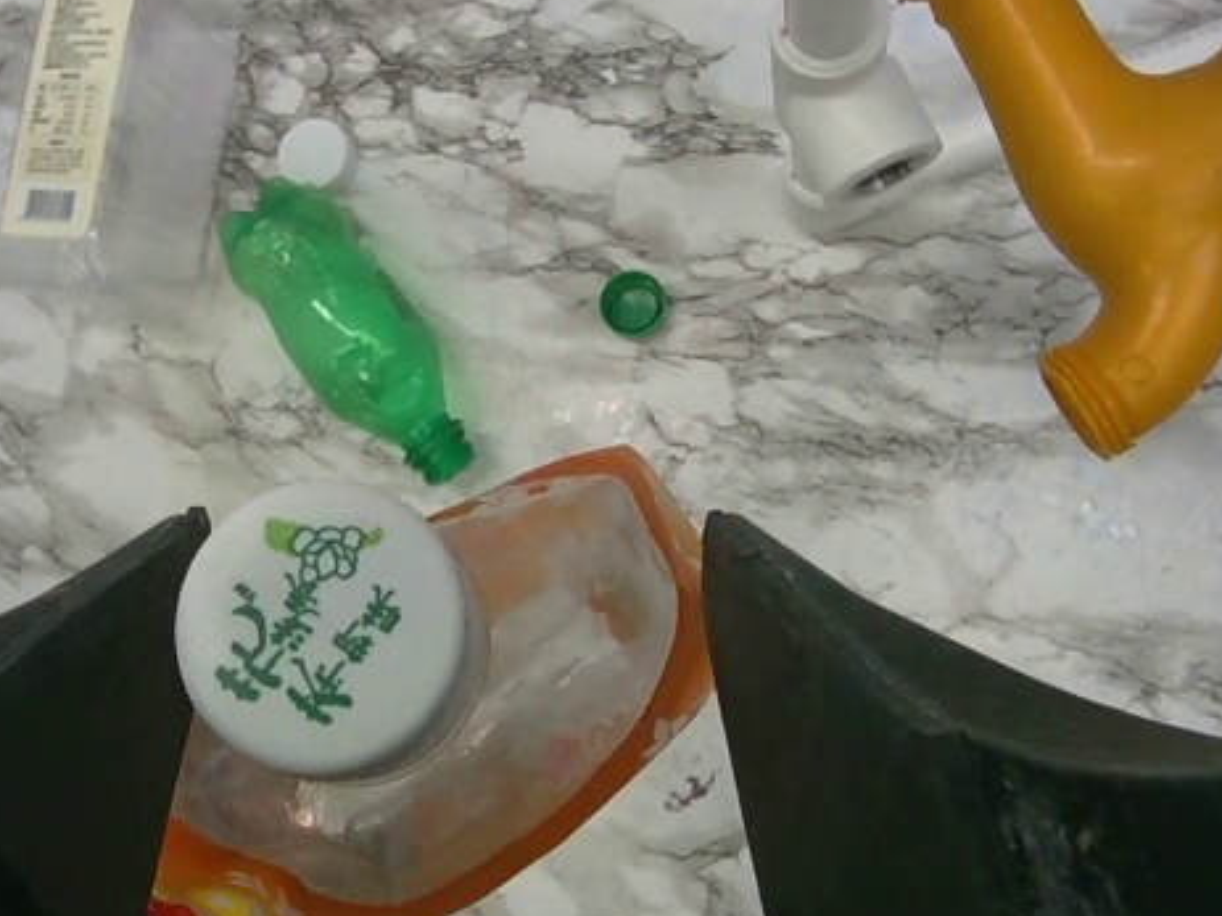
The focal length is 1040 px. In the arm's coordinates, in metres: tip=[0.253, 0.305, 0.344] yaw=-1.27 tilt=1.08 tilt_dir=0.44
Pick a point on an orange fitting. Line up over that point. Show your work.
Orange fitting: pixel (1157, 178)
Going straight down, the gripper lands at: (453, 544)
Error right in the picture: about 0.105 m
Error up in the picture: about 0.053 m
Picture right, in the arm's axes = (cos(yaw), sin(yaw)) = (cos(-1.27), sin(-1.27)) = (0.296, -0.955)
Picture up, in the arm's axes = (-sin(yaw), cos(yaw)) = (0.955, 0.296)
Move = error right * picture right + error up * picture up = 0.105 * (0.296, -0.955) + 0.053 * (0.955, 0.296) = (0.082, -0.085) m
Goal = tip + move = (0.253, 0.305) + (0.082, -0.085) = (0.335, 0.220) m
Distance to move = sqrt(0.082^2 + (-0.085)^2) = 0.118 m
Lined up to begin with (within 0.02 m)? 0.118 >= 0.02, so no
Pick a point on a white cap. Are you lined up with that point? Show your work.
White cap: pixel (331, 637)
Going straight down, the gripper lands at: (453, 544)
Error right in the picture: about 0.003 m
Error up in the picture: about -0.011 m
Picture right, in the arm's axes = (cos(yaw), sin(yaw)) = (cos(-1.27), sin(-1.27)) = (0.296, -0.955)
Picture up, in the arm's axes = (-sin(yaw), cos(yaw)) = (0.955, 0.296)
Move = error right * picture right + error up * picture up = 0.003 * (0.296, -0.955) + (-0.011) * (0.955, 0.296) = (-0.010, -0.006) m
Goal = tip + move = (0.253, 0.305) + (-0.010, -0.006) = (0.243, 0.299) m
Distance to move = sqrt((-0.010)^2 + (-0.006)^2) = 0.012 m
Lined up (within 0.02 m)? 0.012 < 0.02, so yes
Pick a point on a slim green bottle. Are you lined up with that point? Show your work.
Slim green bottle: pixel (347, 328)
Going straight down, the gripper lands at: (453, 544)
Error right in the picture: about -0.135 m
Error up in the picture: about 0.115 m
Picture right, in the arm's axes = (cos(yaw), sin(yaw)) = (cos(-1.27), sin(-1.27)) = (0.296, -0.955)
Picture up, in the arm's axes = (-sin(yaw), cos(yaw)) = (0.955, 0.296)
Move = error right * picture right + error up * picture up = -0.135 * (0.296, -0.955) + 0.115 * (0.955, 0.296) = (0.070, 0.163) m
Goal = tip + move = (0.253, 0.305) + (0.070, 0.163) = (0.323, 0.468) m
Distance to move = sqrt(0.070^2 + 0.163^2) = 0.177 m
Lined up (within 0.02 m)? 0.177 >= 0.02, so no
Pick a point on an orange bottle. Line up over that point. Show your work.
Orange bottle: pixel (423, 692)
Going straight down, the gripper lands at: (453, 544)
Error right in the picture: about 0.011 m, after correcting for the viewing angle (in raw pixels, the point is left of the landing spot)
Error up in the picture: about -0.017 m
Picture right, in the arm's axes = (cos(yaw), sin(yaw)) = (cos(-1.27), sin(-1.27)) = (0.296, -0.955)
Picture up, in the arm's axes = (-sin(yaw), cos(yaw)) = (0.955, 0.296)
Move = error right * picture right + error up * picture up = 0.011 * (0.296, -0.955) + (-0.017) * (0.955, 0.296) = (-0.013, -0.016) m
Goal = tip + move = (0.253, 0.305) + (-0.013, -0.016) = (0.240, 0.289) m
Distance to move = sqrt((-0.013)^2 + (-0.016)^2) = 0.021 m
Lined up to begin with (within 0.02 m)? 0.021 >= 0.02, so no
